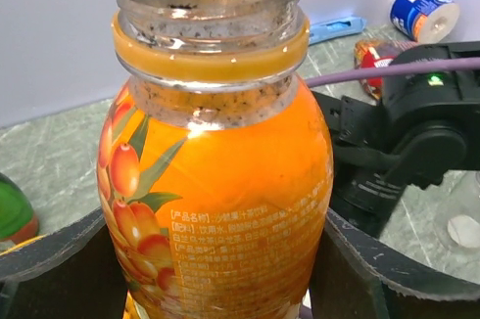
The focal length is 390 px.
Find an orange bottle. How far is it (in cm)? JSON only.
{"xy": [216, 156], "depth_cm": 8.2}
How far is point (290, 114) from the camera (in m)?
0.091
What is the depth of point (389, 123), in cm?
25.0
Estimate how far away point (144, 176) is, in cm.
8.6
